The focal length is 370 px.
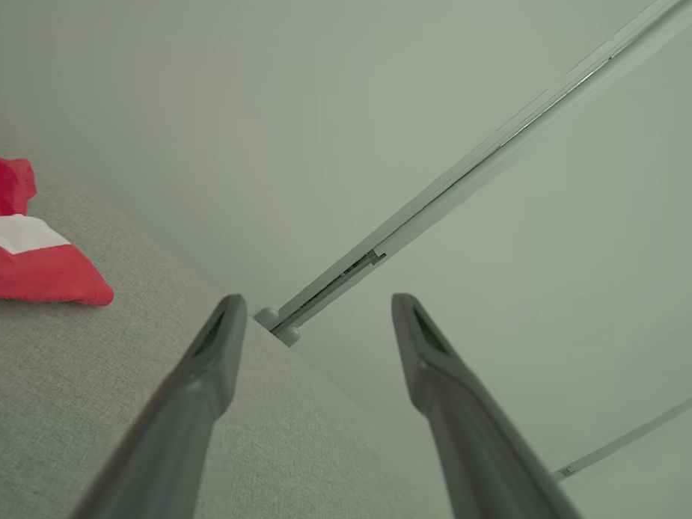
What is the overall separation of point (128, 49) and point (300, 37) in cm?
27.7

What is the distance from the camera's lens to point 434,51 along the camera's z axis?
0.635 meters

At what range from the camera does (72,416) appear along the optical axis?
0.618 ft

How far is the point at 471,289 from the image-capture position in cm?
83.5

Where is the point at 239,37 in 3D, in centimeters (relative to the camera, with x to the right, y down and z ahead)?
(-17.1, -35.7, 59.3)

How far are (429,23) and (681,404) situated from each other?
1257 mm

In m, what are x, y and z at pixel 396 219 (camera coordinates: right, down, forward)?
(0.103, -0.080, 0.752)

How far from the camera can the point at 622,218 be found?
0.801 m

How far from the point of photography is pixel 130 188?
2.188ft

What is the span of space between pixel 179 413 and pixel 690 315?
1.256 m

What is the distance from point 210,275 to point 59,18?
0.488m

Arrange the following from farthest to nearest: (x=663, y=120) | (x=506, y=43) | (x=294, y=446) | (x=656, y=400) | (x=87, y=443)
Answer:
(x=656, y=400)
(x=663, y=120)
(x=506, y=43)
(x=294, y=446)
(x=87, y=443)

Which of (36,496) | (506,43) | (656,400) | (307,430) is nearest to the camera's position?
(36,496)

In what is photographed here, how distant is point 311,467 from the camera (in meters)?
0.324

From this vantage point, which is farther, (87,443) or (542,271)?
(542,271)

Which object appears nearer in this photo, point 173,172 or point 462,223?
point 173,172

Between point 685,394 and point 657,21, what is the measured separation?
101.1 centimetres

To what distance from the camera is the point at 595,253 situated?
0.828 m

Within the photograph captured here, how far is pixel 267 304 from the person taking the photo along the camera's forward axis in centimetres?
79.9

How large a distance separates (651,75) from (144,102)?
0.902 metres

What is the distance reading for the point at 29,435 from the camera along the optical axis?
0.544 ft

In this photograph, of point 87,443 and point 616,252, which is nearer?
point 87,443

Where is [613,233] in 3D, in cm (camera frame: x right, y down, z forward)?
(57.8, -5.5, 81.2)
